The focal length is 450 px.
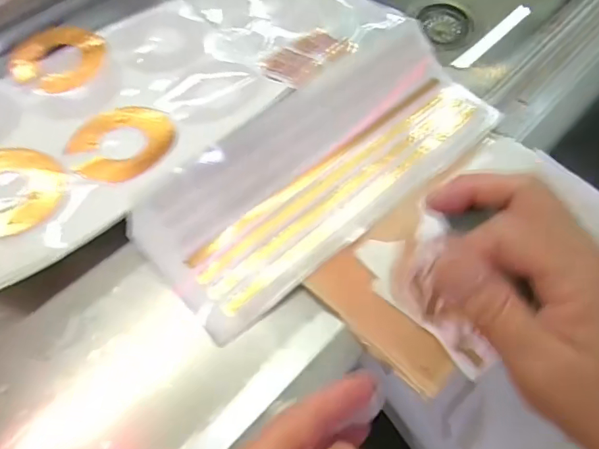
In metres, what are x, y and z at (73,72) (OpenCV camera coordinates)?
(-0.219, -0.147, 0.439)

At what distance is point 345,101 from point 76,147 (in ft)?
0.780

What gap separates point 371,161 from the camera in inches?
15.52

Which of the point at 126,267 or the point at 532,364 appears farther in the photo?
the point at 126,267

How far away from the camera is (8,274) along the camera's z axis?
1.009 feet

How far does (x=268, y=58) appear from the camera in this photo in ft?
1.448

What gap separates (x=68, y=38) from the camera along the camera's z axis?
0.461 m

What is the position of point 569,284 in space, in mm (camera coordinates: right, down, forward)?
(102, 23, 172)

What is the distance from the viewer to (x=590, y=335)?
0.549 ft

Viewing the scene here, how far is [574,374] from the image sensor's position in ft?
0.539

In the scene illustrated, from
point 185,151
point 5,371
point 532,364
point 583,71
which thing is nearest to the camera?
point 532,364

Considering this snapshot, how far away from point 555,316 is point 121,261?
28.8 centimetres

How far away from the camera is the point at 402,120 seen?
0.407m

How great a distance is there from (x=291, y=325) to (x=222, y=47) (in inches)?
11.32

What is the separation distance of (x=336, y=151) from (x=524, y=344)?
0.255m

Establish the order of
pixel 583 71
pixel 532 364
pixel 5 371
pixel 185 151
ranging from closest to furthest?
pixel 532 364 → pixel 5 371 → pixel 185 151 → pixel 583 71

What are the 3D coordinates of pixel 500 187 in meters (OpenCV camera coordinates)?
(0.092, -0.017, 0.207)

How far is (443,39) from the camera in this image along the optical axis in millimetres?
658

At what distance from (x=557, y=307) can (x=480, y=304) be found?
2.8 cm

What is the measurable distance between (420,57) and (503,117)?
3.78 inches

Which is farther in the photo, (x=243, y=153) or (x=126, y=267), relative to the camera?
(x=243, y=153)

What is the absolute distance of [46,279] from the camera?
330 millimetres

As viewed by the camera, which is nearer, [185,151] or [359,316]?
[359,316]
